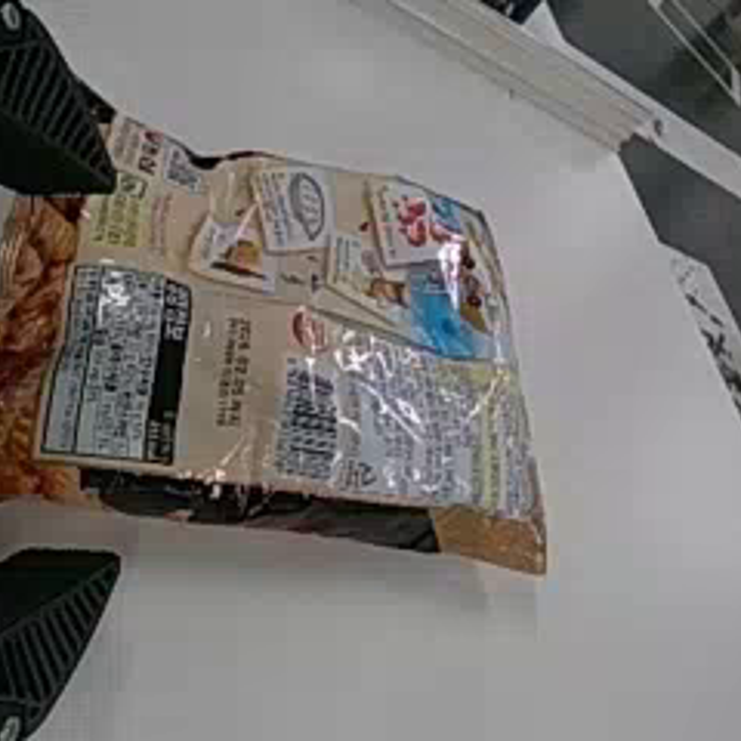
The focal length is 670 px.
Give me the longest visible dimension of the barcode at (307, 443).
34 millimetres
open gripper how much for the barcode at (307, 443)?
17 millimetres
